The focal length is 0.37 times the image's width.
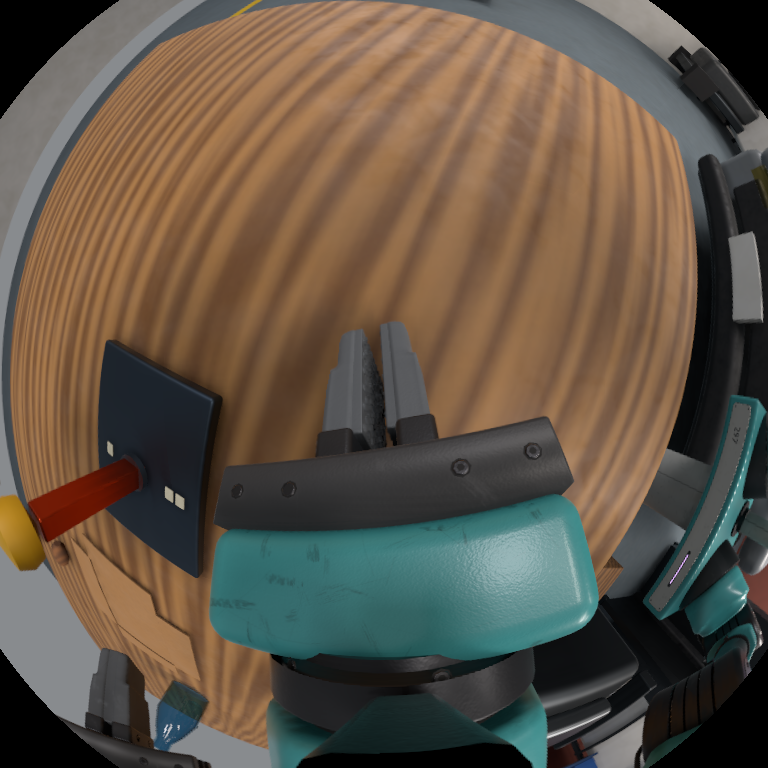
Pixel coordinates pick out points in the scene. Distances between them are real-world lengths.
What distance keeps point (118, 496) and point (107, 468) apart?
0.019 metres

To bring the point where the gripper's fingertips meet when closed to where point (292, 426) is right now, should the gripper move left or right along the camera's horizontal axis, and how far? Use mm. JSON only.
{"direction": "left", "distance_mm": 49}

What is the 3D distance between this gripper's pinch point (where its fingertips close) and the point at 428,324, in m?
0.032

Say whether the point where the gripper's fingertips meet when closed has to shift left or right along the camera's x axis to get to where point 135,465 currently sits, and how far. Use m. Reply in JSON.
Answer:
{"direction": "left", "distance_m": 0.167}

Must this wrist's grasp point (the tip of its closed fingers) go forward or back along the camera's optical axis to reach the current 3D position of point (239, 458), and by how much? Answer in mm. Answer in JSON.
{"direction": "forward", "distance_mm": 20}

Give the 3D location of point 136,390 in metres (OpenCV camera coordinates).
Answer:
(-0.164, 0.004, 0.135)

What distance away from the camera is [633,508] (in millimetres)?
153

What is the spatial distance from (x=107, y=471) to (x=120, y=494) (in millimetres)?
17

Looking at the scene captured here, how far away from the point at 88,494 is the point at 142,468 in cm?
5.0

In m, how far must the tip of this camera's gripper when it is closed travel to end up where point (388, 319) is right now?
0.024

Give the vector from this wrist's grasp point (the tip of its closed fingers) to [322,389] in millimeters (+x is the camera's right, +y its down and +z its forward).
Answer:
(-31, 15, 15)

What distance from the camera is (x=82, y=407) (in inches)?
5.97

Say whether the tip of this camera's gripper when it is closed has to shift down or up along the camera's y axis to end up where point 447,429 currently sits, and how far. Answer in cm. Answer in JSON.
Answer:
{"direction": "down", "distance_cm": 3.7}

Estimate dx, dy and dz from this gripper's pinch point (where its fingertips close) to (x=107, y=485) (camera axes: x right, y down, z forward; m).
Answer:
(-0.166, 0.074, -0.028)

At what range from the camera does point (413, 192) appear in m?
0.134

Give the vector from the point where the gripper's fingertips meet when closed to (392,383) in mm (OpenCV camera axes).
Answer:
(4, 12, -38)

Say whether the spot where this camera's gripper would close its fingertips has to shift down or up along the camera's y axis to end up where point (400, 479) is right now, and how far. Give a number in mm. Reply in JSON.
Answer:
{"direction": "down", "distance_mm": 34}

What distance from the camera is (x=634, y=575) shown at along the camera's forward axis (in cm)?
111.6

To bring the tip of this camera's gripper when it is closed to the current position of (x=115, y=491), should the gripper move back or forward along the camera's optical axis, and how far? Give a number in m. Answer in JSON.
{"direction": "back", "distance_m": 0.021}

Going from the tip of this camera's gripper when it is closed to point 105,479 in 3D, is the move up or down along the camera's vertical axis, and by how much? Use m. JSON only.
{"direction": "down", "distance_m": 0.071}
